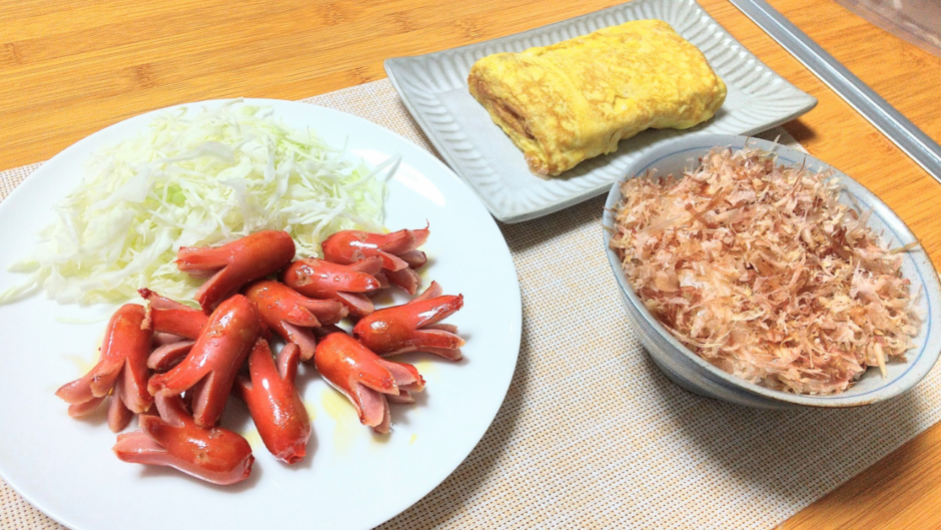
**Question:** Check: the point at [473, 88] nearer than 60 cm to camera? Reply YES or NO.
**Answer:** YES

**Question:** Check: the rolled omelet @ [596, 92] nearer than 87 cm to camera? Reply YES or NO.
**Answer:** YES

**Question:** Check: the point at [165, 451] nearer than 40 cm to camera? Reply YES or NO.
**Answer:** YES

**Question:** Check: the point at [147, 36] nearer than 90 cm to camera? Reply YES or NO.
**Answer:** YES

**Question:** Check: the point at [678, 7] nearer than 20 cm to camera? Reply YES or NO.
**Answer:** NO

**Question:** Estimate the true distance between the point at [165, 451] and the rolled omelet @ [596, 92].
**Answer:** 256 mm or so.

